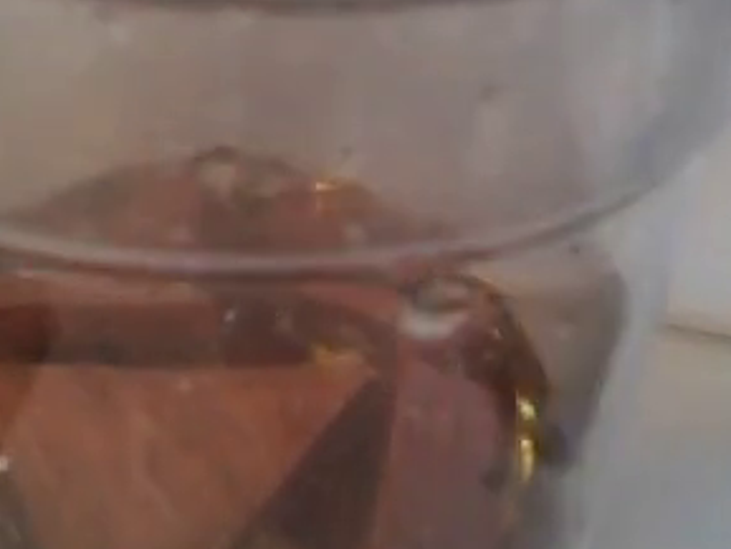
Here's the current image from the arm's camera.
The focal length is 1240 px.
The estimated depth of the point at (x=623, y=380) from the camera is twenty-seven centimetres.
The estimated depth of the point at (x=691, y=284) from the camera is thirty centimetres.
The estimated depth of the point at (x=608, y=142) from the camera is thirty-five centimetres.
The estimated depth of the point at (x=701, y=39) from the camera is thirty-nine centimetres.
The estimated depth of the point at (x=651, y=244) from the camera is thirty-one centimetres.
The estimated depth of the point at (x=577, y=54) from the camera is thirty-eight centimetres.
